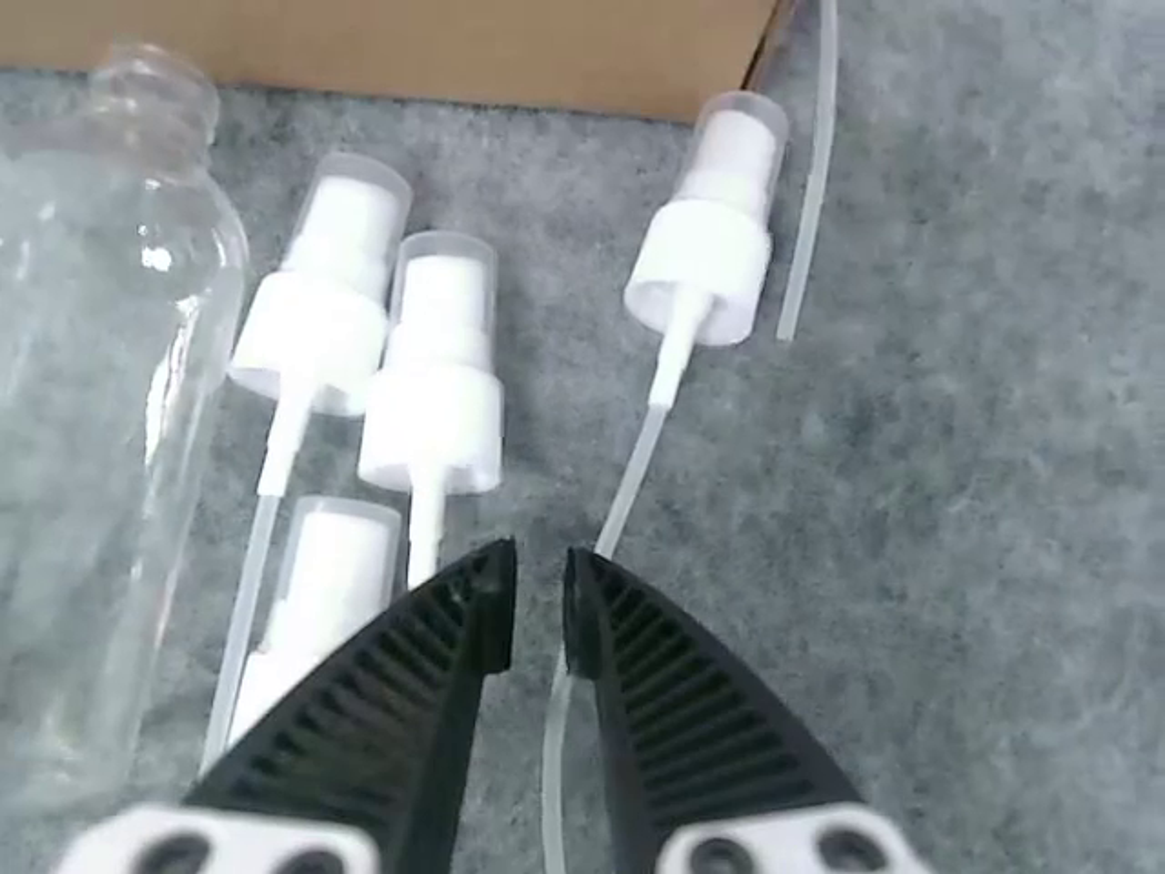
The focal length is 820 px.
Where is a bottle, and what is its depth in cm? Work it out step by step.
Location: (122, 241)
Endpoints: (123, 48), (123, 780)
Span in the image = 780 - 48 = 732 px
True span ≈ 13.2 cm
Depth = focal length * true span / span in the image = 820 * 13.2 / 732 = 14.8 cm
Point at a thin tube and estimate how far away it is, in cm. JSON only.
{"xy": [237, 647], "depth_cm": 14.2}
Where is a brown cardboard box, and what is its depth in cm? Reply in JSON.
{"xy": [601, 55], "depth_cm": 14.7}
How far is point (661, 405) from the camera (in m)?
0.148
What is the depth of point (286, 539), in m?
0.143
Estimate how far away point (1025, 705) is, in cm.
14.6
